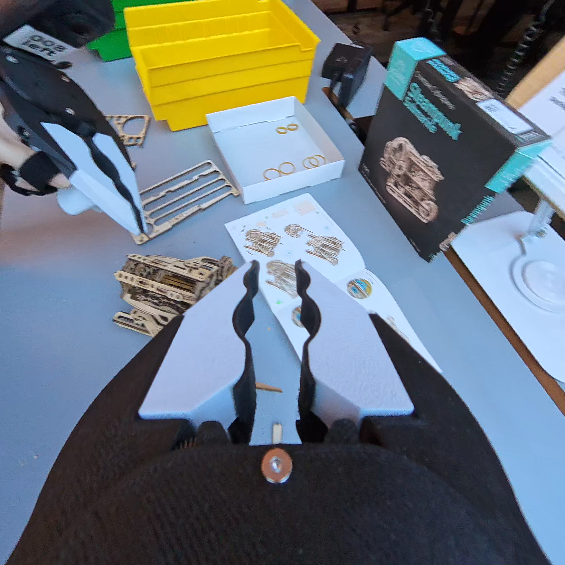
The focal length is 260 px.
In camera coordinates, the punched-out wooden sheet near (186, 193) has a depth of 16 in.
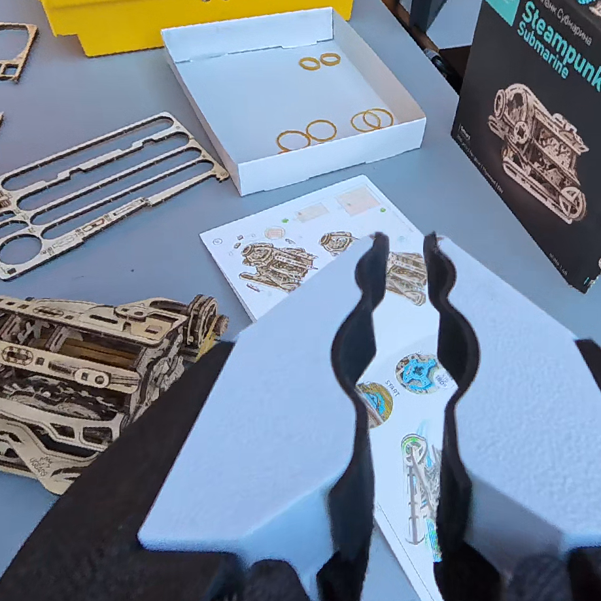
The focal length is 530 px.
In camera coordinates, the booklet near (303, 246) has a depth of 16 in.
